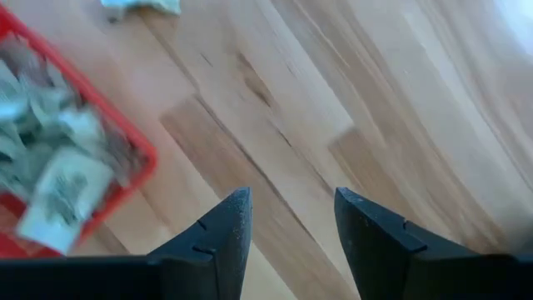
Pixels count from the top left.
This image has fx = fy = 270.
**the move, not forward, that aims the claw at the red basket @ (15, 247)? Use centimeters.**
17.5cm to the left and 6.3cm down should do it.

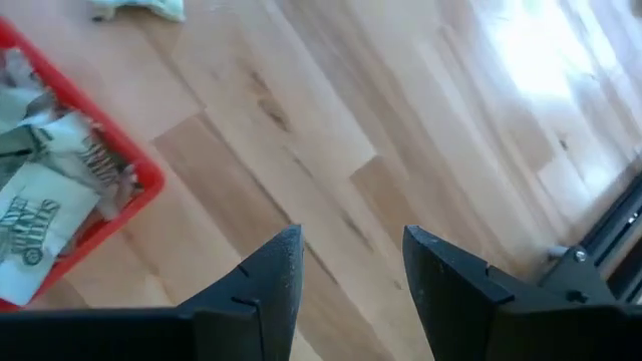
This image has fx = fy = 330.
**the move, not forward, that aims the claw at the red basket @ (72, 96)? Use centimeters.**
13.4cm to the left and 3.9cm up should do it.

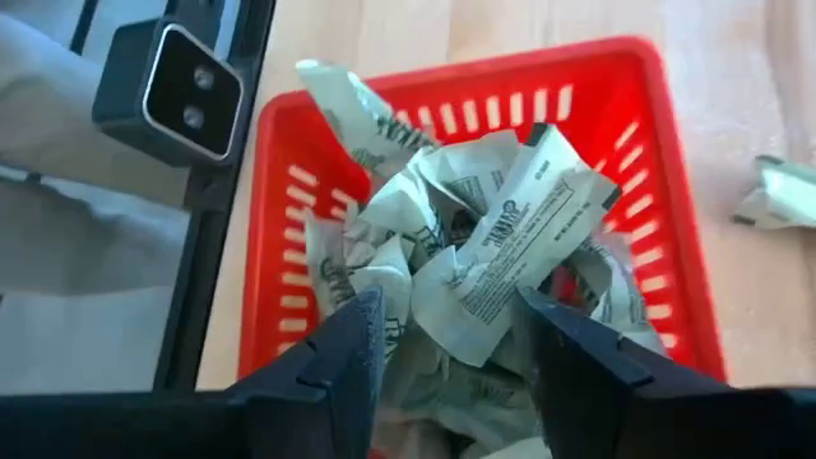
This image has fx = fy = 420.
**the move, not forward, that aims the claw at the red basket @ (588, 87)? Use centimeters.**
3.8cm to the right and 5.3cm up should do it.

